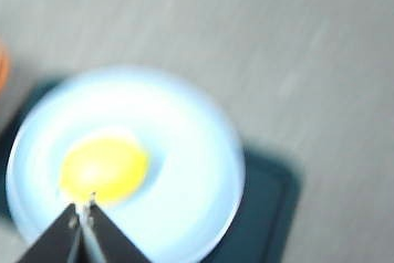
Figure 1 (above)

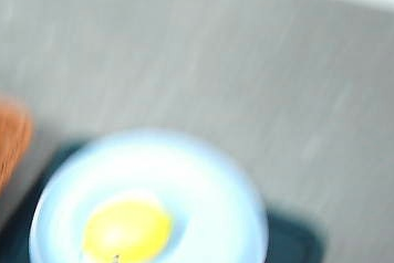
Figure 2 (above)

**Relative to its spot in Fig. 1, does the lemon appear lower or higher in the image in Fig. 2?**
lower

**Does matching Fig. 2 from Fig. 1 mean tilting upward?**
yes

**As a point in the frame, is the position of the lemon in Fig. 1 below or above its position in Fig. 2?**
above

